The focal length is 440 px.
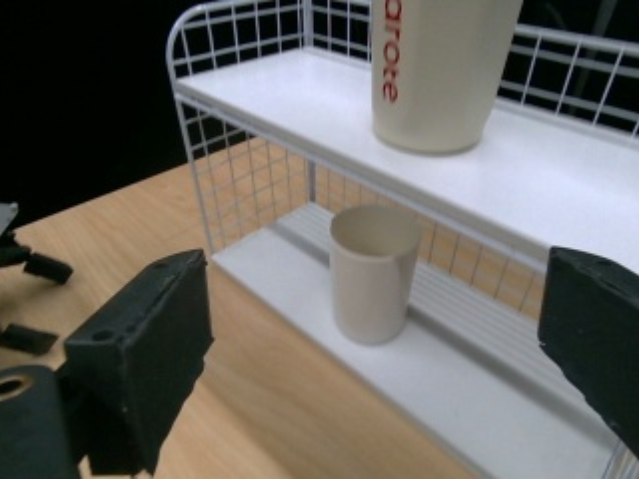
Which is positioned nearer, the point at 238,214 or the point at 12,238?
the point at 12,238

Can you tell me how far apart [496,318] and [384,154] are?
8.55 inches

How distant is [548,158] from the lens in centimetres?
25.3

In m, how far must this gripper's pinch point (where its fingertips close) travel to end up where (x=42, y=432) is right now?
0.077

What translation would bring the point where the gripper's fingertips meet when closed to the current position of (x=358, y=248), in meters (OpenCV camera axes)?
(0.020, 0.001, 0.262)

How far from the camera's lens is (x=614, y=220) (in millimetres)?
208

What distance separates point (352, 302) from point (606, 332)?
0.271 m

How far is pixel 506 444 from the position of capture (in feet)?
0.980

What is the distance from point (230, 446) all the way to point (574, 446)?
0.803ft

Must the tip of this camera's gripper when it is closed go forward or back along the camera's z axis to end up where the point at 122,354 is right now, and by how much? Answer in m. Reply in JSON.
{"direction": "back", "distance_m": 0.050}

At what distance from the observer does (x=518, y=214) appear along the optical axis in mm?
212

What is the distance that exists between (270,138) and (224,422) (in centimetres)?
21.6

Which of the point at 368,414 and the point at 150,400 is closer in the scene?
the point at 150,400

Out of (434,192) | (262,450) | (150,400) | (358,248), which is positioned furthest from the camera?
(358,248)

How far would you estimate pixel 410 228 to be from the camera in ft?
1.122

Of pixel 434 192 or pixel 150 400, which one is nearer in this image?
pixel 150 400

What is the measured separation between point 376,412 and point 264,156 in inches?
17.77

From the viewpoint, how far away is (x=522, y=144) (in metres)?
0.267

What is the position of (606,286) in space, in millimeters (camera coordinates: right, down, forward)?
(50, 8, 74)

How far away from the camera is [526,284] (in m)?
0.442

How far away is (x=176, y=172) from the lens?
2.109ft

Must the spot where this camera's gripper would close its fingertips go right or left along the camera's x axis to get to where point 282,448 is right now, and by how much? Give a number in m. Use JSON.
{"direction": "left", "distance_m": 0.040}

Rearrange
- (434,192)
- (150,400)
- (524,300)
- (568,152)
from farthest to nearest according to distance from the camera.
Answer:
(524,300) > (568,152) > (434,192) > (150,400)

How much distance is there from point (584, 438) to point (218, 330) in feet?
1.003

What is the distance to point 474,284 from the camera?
0.446 meters

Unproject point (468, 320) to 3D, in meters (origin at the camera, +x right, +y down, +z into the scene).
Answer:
(0.135, 0.073, 0.388)

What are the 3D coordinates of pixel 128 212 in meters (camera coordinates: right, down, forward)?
(-0.243, -0.034, 0.563)
